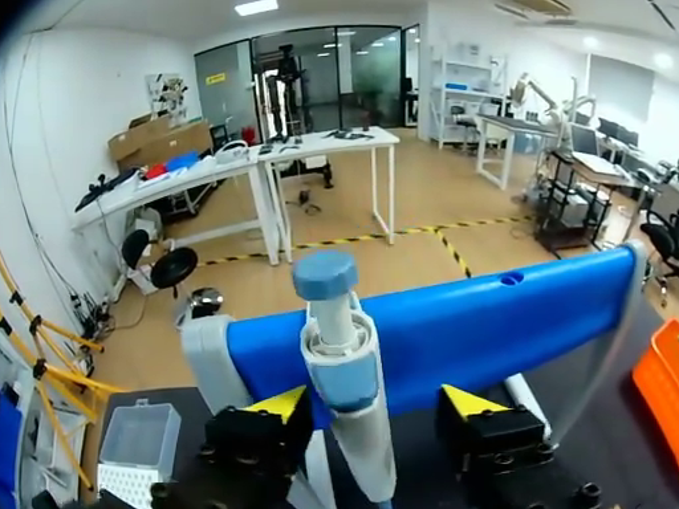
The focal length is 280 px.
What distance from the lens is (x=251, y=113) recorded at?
188.03 inches

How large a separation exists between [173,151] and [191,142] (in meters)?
0.27

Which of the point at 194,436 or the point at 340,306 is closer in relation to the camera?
the point at 340,306

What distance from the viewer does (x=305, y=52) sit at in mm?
4253

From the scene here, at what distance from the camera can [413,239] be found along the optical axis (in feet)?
6.49

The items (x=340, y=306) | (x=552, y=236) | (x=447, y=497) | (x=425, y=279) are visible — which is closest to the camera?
(x=340, y=306)

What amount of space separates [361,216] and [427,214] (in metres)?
0.55

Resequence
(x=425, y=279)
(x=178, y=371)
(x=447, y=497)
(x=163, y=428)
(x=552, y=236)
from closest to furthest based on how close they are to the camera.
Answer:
(x=447, y=497)
(x=163, y=428)
(x=178, y=371)
(x=425, y=279)
(x=552, y=236)

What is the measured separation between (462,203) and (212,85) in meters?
4.93

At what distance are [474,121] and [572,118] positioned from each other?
174.2 cm

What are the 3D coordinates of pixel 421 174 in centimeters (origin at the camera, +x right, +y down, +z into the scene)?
(90.9, -93.5, 304.4)

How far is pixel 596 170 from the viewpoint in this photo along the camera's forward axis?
1.21 metres

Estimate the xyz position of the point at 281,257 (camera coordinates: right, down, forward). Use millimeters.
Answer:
(-408, 19, 1969)

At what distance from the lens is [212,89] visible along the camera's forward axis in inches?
170.60

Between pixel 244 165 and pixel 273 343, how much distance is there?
152.2cm

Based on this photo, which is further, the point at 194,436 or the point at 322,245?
the point at 322,245

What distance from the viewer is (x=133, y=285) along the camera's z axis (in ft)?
6.40

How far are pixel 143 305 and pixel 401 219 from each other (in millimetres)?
2136

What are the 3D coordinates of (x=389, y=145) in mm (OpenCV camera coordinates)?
(269, -633, 1514)

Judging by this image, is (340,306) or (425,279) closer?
(340,306)

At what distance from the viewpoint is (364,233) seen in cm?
209.2

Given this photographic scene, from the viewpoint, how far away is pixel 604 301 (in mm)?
124

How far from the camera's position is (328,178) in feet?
9.40
